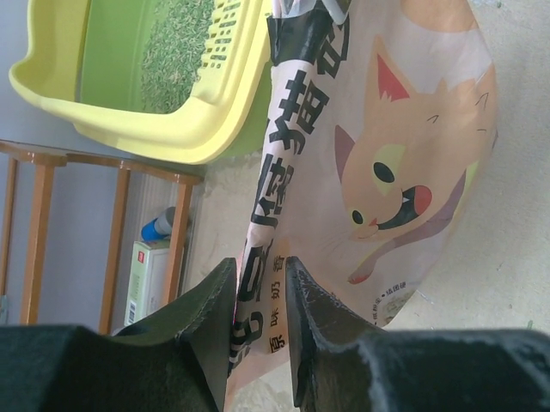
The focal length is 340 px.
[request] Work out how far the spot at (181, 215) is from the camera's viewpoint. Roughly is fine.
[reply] Approx. 16 in.
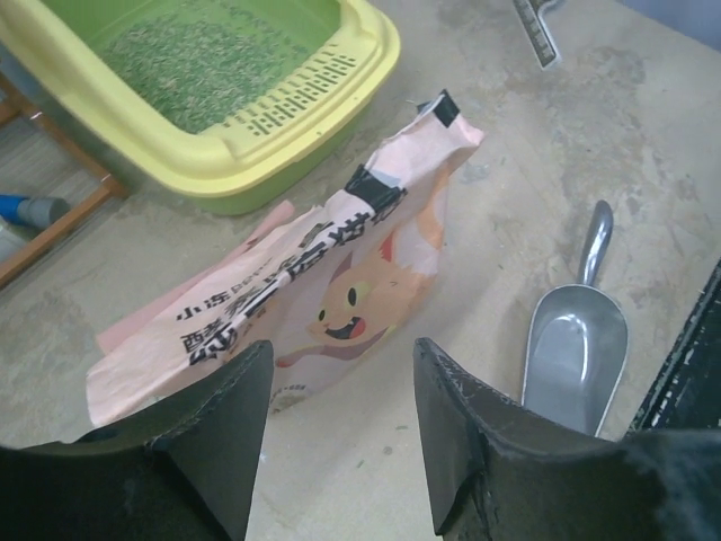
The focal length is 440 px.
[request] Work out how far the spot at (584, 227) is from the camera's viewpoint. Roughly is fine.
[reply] Approx. 17 in.
